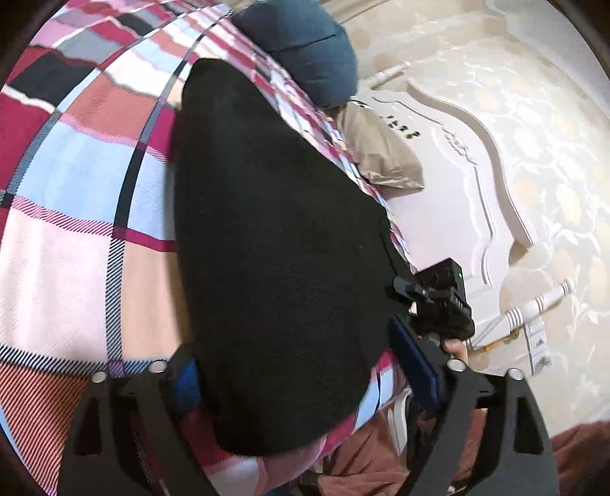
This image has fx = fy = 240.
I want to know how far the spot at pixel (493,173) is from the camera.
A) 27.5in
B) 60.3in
A) 27.5in
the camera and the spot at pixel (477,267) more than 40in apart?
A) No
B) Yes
A) No
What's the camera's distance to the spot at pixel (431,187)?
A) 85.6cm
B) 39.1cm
A) 85.6cm
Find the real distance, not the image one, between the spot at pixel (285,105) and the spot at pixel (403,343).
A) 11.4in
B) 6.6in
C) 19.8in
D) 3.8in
C) 19.8in
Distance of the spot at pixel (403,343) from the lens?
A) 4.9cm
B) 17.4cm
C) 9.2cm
C) 9.2cm
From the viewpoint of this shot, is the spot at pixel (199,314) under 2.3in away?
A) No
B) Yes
A) No
